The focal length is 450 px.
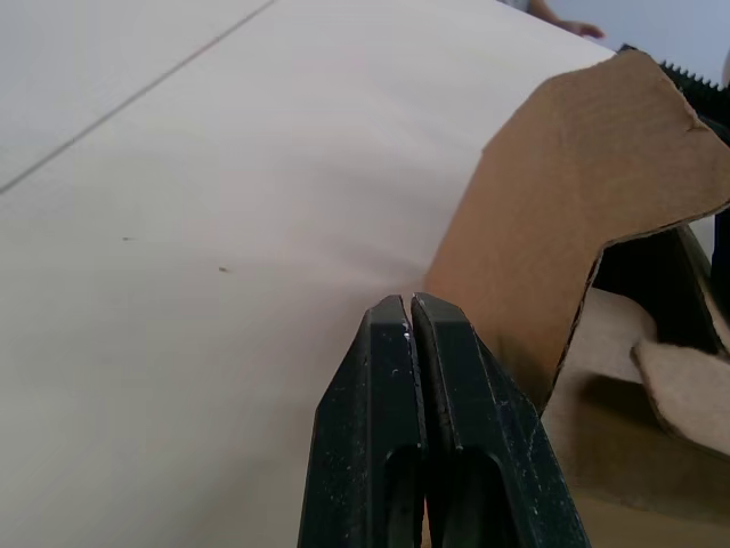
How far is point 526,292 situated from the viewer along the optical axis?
86 mm

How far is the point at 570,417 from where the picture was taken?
0.295 ft

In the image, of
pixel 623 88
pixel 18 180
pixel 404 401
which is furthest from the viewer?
pixel 18 180

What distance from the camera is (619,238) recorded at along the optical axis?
73 millimetres

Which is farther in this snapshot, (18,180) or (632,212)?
(18,180)

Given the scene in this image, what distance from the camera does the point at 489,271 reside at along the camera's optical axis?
0.10 metres

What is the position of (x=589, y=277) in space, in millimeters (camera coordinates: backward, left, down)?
(-74, -37, 1)

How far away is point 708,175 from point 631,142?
0.01 meters

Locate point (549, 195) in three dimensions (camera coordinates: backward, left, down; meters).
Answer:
(-0.090, -0.037, -0.015)

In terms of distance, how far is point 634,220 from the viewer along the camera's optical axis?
7.3cm

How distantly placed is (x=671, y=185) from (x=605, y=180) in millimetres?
10

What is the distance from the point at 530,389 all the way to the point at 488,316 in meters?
0.02

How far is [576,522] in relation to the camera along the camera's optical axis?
0.05m

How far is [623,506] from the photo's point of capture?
0.08m

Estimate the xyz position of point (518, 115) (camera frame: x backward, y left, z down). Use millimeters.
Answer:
(-112, -38, -39)

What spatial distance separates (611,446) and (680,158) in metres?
0.05

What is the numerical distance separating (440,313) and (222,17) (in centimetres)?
29.1

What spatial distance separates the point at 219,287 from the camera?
15.8 centimetres

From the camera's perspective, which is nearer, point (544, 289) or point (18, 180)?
point (544, 289)

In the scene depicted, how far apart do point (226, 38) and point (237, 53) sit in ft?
0.06

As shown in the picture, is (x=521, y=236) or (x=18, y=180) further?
(x=18, y=180)

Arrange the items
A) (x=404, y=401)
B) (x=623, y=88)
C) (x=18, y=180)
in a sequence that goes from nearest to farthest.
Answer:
(x=404, y=401), (x=623, y=88), (x=18, y=180)

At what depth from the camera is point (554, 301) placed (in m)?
0.08
